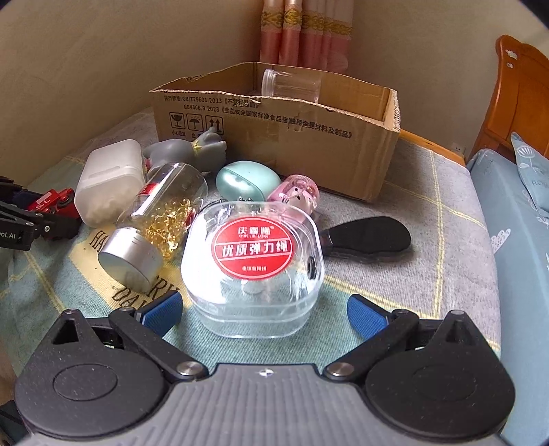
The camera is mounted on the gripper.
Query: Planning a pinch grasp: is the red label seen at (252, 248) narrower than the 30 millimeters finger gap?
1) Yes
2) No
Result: 2
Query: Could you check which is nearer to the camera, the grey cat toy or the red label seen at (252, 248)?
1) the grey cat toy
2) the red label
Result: 2
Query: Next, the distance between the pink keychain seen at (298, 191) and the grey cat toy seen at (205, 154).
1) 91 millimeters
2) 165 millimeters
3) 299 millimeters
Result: 1
